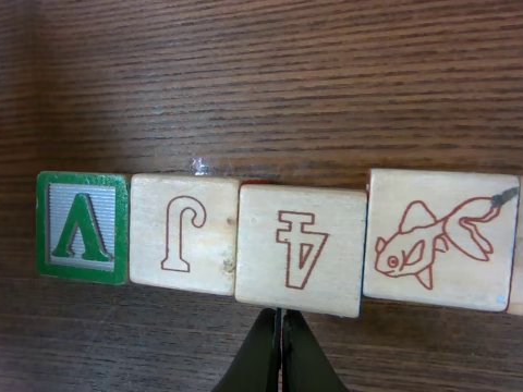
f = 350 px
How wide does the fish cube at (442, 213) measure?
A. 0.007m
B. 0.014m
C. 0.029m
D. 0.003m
C. 0.029m
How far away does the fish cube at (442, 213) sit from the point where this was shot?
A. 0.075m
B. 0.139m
A. 0.075m
